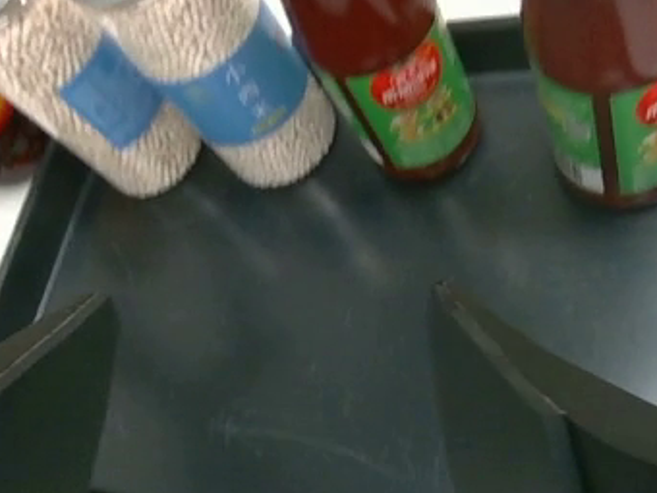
Depth estimate for the black tray at pixel (312, 376), please. Give it in inches. Format: JSON
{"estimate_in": 12.7}

Give me the depth of the spot at (277, 198). Give it in inches. Format: JSON
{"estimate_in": 14.4}

How far is the spot at (404, 263) from where the picture was taken, in inches? Format: JSON
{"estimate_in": 12.9}

Determine whether the spot at (348, 16) is positioned at a distance of less than 15 in from the camera. Format: JSON
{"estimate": true}

